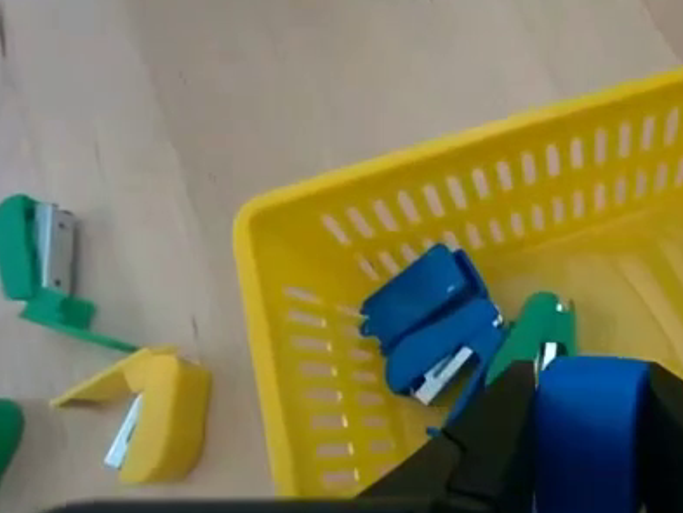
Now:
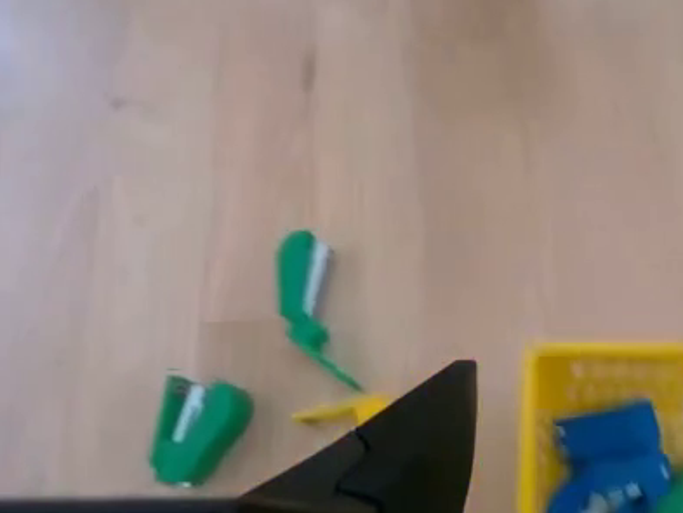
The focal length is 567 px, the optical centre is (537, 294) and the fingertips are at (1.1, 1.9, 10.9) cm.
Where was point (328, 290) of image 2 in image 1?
[82, 261]
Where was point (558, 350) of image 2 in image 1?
[276, 201]
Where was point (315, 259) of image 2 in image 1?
[42, 225]
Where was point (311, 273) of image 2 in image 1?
[42, 242]
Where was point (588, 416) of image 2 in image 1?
[391, 288]
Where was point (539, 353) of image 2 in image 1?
[250, 214]
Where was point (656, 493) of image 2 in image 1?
[487, 346]
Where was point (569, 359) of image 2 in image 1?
[314, 213]
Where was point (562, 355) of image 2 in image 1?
[285, 206]
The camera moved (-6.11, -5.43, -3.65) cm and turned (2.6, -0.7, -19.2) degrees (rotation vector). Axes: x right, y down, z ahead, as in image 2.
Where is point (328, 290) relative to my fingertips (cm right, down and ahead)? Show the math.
Same point in image 1: (82, 261)
Lens distortion: small
Without the rotation = (82, 261) rotated by (-2.6, 0.7, 19.2) degrees = (128, 142)
Disparity in x = 128 - 328 = -200 px
Pixels from centre = 128 - 537 = -409 px
Depth = (focal length * move right - pixels from centre * move ahead) / disparity = (567 * (-6.11) - (-409) * (-3.65)) / (-200) = (-3464.37 - 1492.85) / (-200) = -4957.22 / (-200) = 24.8 cm
Right of the camera = (x - centre x) * depth / focal length = (328 - 537) * 24.8 / 567 = -9.1 cm
Down from the camera = (y - centre y) * depth / focal length = (290 - 294) * 24.8 / 567 = -0.2 cm
Offset = (right, down, depth) - fingertips = (-9.1, -0.2, 24.8) - (1.1, 1.9, 10.9) = (-10.2, -2.1, 13.9) cm
Between the fingers? no
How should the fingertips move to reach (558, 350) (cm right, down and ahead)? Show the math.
Same point in image 1: (276, 201)
Lens distortion: small
Without the rotation = (276, 201) rotated by (-2.6, 0.7, 19.2) degrees = (327, 149)
Disparity in x = 327 - 558 = -231 px
Pixels from centre = 327 - 537 = -210 px
Depth = (focal length * move right - pixels from centre * move ahead) / disparity = (567 * (-6.11) - (-210) * (-3.65)) / (-231) = (-3464.37 - 766.5) / (-231) = -4230.87 / (-231) = 18.3 cm
Right of the camera = (x - centre x) * depth / focal length = (558 - 537) * 18.3 / 567 = 0.7 cm
Down from the camera = (y - centre y) * depth / focal length = (350 - 294) * 18.3 / 567 = 1.8 cm
Offset = (right, down, depth) - fingertips = (0.7, 1.8, 18.3) - (1.1, 1.9, 10.9) = (-0.4, -0.1, 7.4) cm
Between the fingers? no
